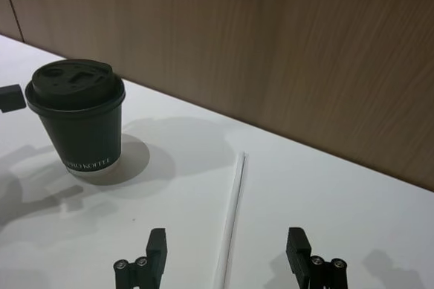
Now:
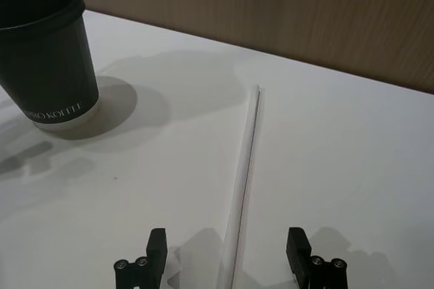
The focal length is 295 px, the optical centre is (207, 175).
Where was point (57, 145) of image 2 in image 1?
[87, 189]
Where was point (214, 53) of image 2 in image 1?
[210, 121]
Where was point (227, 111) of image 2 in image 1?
[220, 171]
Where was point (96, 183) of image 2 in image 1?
[119, 222]
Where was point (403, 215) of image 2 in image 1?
[344, 259]
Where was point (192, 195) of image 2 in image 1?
[193, 236]
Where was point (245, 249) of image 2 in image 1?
[231, 279]
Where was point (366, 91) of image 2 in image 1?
[324, 163]
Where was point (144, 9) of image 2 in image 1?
[156, 80]
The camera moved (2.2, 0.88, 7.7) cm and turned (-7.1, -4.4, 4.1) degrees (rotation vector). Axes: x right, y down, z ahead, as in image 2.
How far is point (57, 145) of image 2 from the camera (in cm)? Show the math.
Match in image 1: (87, 189)
Lens distortion: small
With the camera's turn undone = (87, 189) rotated by (7.1, 4.4, -4.1) degrees = (113, 160)
Disparity in x = 113 − 57 = 56 px
Pixels from centre = 113 − 207 = -94 px
Depth = (focal length × move right − pixels from centre × move ahead) / disparity = (295 × 2.2 − (-94) × 7.7) / 56 = (649 − (-723.8)) / 56 = 1372.8 / 56 = 24.5 cm
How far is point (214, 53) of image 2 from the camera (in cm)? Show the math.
Match in image 1: (210, 121)
Lens distortion: small
With the camera's turn undone = (210, 121) rotated by (7.1, 4.4, -4.1) degrees = (228, 81)
Disparity in y = 81 − 53 = 28 px
Pixels from centre = 81 − 175 = -94 px
Depth = (focal length × move down − pixels from centre × move ahead) / disparity = (295 × 0.88 − (-94) × 7.7) / 28 = (259.6 − (-723.8)) / 28 = 983.4 / 28 = 35.1 cm
